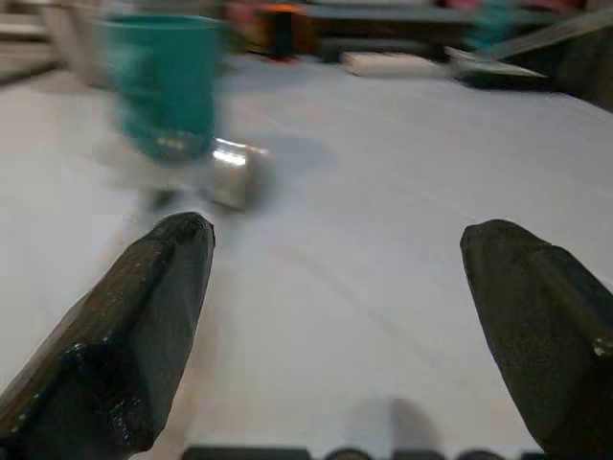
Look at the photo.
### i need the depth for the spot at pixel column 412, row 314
165 mm

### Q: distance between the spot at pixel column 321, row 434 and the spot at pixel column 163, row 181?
201 mm

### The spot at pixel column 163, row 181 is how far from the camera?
267 mm

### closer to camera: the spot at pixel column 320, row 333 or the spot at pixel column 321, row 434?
the spot at pixel column 321, row 434

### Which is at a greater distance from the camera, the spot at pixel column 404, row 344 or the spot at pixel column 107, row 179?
the spot at pixel column 107, row 179

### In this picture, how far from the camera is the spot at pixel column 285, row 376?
141 mm

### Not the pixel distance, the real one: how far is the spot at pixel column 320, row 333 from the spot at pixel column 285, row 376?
23 mm

